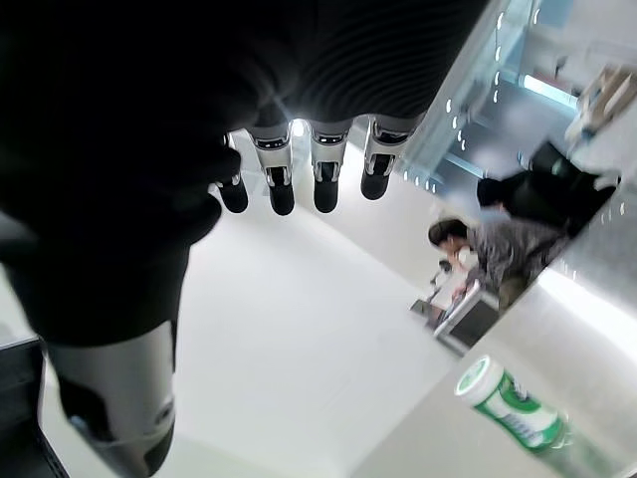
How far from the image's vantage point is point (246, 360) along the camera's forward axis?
1023mm

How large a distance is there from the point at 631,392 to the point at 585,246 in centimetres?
38.7

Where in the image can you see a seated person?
[497, 253]

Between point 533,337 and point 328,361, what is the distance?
0.849 metres

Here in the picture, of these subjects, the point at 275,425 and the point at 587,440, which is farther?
the point at 275,425

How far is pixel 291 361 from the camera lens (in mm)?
1111

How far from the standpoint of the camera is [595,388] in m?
0.261

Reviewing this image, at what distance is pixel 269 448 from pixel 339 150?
0.903 meters

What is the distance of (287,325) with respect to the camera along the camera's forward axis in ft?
4.079

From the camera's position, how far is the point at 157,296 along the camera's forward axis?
0.061m

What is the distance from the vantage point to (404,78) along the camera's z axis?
0.238 ft

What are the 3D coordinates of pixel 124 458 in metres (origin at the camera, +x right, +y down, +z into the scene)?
(-0.039, 0.045, 0.070)

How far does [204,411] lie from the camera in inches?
32.72

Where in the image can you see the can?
(514, 409)

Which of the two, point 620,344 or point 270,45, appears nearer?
point 270,45

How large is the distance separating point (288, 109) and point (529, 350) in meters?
0.481

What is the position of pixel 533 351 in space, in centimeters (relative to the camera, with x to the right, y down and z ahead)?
(29.5, 12.3, 40.5)

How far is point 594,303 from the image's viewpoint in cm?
36.5

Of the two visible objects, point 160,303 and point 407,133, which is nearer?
point 160,303
